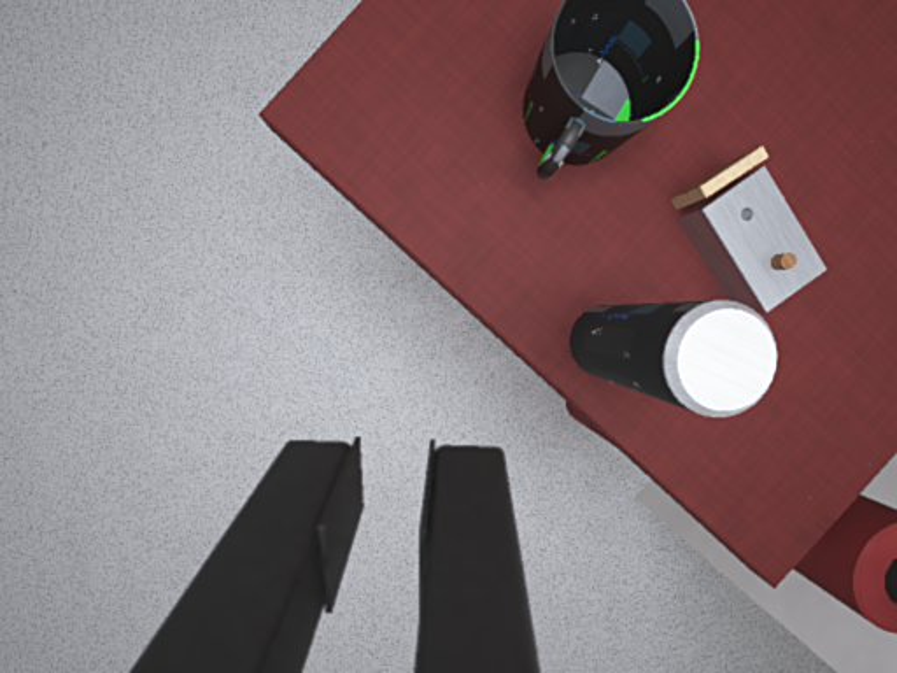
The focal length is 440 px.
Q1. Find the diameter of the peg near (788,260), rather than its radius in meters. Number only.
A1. 0.011

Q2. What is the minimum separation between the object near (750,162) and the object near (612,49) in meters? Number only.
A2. 0.055

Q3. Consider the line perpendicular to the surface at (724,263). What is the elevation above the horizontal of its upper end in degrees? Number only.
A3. 1

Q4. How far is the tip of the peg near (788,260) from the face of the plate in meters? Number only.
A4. 0.009

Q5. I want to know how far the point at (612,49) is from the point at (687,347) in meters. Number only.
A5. 0.229

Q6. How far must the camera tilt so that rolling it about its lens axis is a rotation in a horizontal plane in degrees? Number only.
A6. 5

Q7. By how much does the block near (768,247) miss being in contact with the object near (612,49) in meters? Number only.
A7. 0.068

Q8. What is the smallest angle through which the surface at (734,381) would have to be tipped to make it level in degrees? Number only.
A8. 0

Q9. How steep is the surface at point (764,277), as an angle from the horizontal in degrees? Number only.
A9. 1

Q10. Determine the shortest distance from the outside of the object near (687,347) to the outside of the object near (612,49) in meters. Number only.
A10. 0.093

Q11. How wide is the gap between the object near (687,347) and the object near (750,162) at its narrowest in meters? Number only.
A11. 0.085

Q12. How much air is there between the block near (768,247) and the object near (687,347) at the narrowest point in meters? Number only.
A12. 0.071

